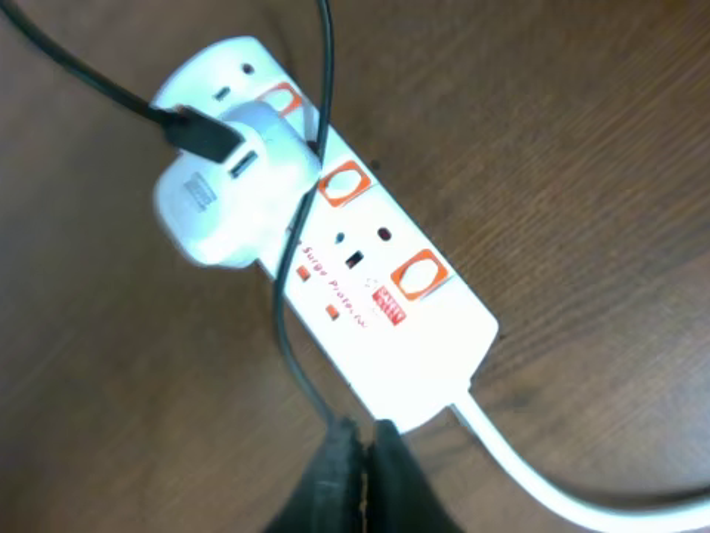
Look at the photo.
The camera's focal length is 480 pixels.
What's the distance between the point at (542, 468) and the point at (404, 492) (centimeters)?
17.0
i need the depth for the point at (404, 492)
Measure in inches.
2.5
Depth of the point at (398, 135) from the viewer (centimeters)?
23.9
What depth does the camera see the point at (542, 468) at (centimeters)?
20.6
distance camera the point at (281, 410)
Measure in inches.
9.5
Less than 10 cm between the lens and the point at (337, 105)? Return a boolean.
false
